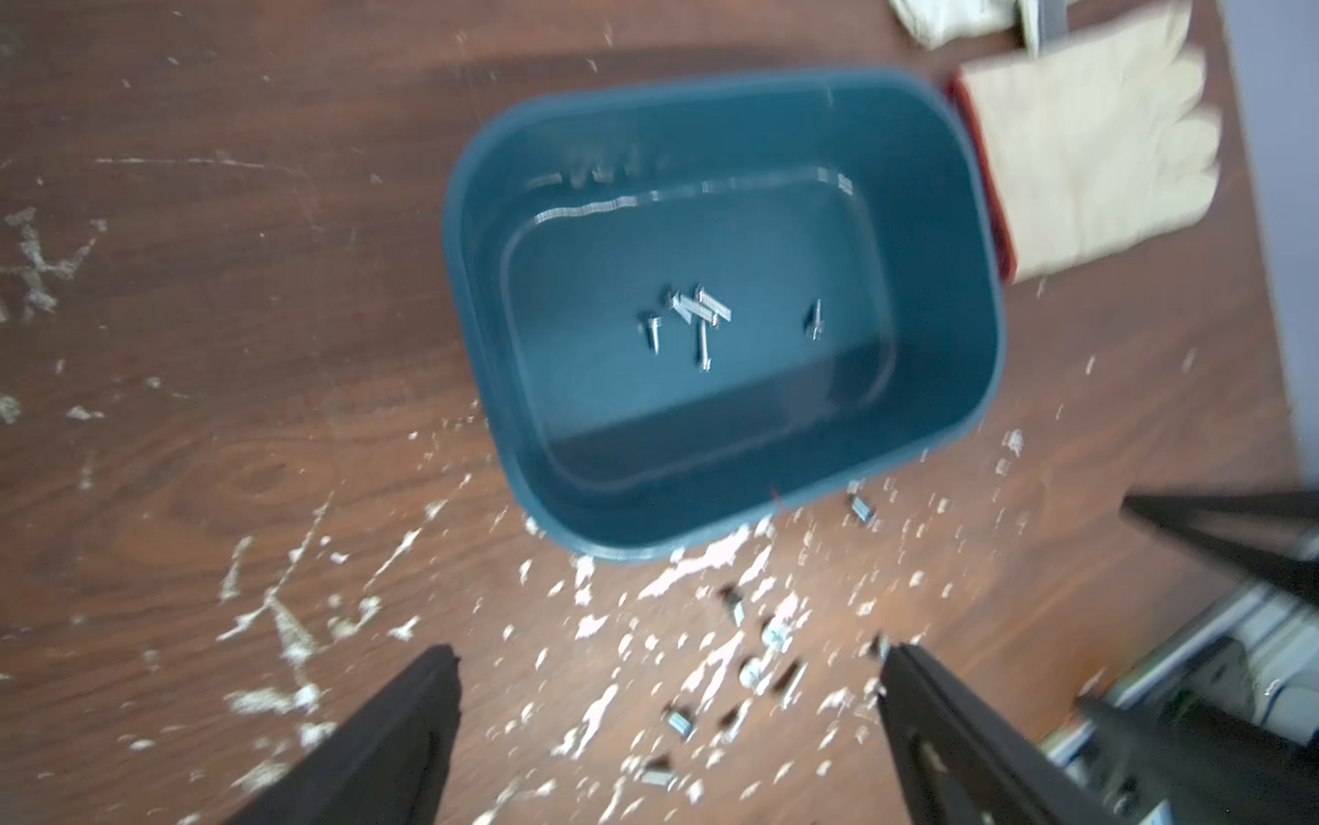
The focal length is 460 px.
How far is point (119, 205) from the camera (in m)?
0.181
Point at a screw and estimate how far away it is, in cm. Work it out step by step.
Pixel: (703, 331)
Edge pixels: (704, 320), (704, 370)
Span in pixels = 370 − 320 = 50 px
True span ≈ 2.5 cm
Depth = focal length × true span / span in pixels = 460 × 2.5 / 50 = 23.0 cm
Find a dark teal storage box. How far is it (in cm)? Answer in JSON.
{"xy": [785, 190], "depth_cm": 26.4}
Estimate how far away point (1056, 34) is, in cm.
31.4
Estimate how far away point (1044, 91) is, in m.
0.304
